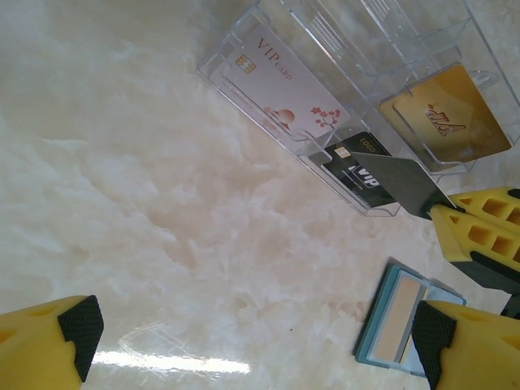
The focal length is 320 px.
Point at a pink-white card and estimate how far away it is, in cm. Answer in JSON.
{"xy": [262, 71], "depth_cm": 20.2}
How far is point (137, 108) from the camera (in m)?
0.200
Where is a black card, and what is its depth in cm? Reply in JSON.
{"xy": [344, 166], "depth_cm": 25.6}
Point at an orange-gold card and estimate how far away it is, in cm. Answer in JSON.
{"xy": [447, 113], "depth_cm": 21.6}
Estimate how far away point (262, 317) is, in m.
0.260
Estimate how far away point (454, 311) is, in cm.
8.0
